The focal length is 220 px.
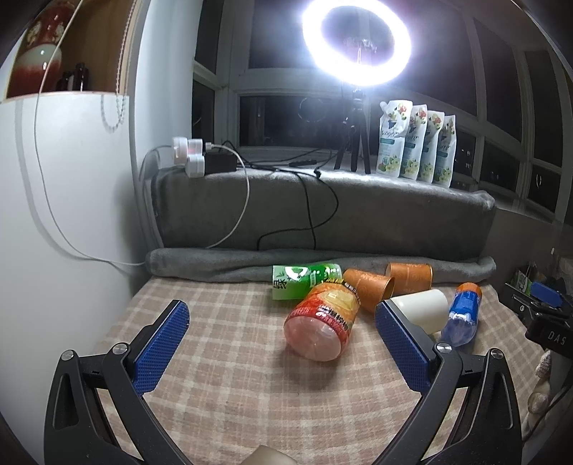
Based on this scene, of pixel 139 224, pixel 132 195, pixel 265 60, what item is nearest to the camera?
pixel 132 195

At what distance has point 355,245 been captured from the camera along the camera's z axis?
0.431 meters

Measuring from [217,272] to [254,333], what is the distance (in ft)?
0.499

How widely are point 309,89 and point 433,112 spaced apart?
676 mm

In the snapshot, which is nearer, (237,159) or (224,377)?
(224,377)

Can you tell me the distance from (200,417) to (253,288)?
0.254m

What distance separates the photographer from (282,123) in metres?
1.051

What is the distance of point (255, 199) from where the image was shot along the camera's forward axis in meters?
0.403

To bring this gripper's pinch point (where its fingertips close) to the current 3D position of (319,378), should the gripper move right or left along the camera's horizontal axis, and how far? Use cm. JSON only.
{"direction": "right", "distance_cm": 4.8}

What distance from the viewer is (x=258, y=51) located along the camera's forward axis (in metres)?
0.831

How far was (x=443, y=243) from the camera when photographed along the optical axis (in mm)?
419

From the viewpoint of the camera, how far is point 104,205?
313mm

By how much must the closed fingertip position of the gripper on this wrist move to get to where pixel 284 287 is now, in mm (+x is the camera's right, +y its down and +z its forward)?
(3, 44, 214)

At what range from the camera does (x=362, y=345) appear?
28.6 cm

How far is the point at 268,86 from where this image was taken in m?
0.920

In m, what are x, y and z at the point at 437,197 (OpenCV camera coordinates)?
(0.326, -0.085, 0.377)

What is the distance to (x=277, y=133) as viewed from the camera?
1078 mm

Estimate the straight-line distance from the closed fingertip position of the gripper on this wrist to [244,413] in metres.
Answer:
0.179

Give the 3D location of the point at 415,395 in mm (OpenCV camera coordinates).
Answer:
(173, 205, 191)

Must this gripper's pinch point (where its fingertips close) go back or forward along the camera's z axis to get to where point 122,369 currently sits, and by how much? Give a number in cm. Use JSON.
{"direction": "back", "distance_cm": 8.0}

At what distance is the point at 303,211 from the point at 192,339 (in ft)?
0.954

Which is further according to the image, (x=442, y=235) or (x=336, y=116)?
(x=336, y=116)

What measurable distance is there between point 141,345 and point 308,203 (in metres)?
0.362

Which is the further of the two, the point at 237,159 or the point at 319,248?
the point at 319,248

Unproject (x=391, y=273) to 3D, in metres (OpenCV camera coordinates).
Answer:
(0.195, 0.064, 0.357)

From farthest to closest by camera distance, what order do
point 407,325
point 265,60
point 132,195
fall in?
point 265,60 → point 132,195 → point 407,325

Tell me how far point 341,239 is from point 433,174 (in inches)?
14.95
